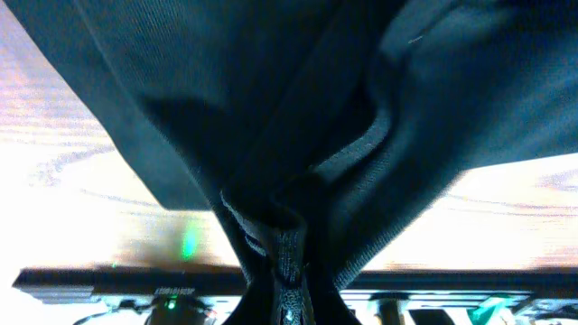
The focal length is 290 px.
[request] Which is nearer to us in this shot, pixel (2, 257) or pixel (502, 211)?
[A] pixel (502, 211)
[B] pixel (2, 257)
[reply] [A] pixel (502, 211)
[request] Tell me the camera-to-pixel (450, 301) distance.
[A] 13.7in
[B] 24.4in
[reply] [A] 13.7in
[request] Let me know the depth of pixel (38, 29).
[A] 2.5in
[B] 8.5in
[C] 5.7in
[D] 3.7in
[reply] [C] 5.7in
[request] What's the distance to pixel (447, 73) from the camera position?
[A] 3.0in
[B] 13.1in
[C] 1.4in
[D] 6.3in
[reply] [D] 6.3in
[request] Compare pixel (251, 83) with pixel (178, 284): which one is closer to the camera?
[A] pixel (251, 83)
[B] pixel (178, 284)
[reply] [A] pixel (251, 83)
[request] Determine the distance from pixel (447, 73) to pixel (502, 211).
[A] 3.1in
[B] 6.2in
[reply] [B] 6.2in
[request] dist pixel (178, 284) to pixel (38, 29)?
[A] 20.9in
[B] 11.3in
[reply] [B] 11.3in
